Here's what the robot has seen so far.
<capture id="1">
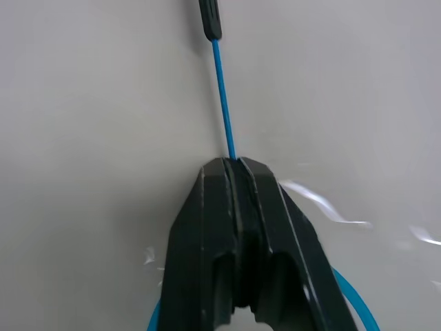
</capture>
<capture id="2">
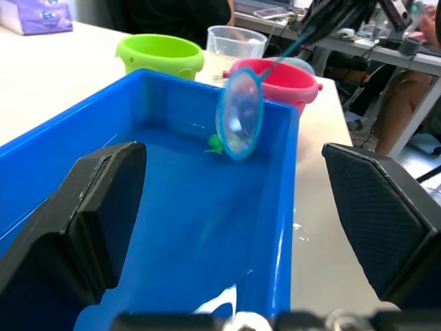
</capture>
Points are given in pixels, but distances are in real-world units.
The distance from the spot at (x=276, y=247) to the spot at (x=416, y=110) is 133 cm.
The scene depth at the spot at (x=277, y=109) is 32 cm.
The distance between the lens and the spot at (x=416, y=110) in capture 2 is 117 cm.
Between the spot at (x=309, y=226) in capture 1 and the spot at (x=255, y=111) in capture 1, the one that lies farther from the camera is the spot at (x=255, y=111) in capture 1.
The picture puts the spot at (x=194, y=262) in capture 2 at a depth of 21 cm.
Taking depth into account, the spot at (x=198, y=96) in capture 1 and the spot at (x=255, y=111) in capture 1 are 2 cm apart.
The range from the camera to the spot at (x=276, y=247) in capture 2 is 16 cm.
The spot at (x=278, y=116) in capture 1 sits 10 cm from the camera.
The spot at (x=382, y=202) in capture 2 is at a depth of 7 cm.
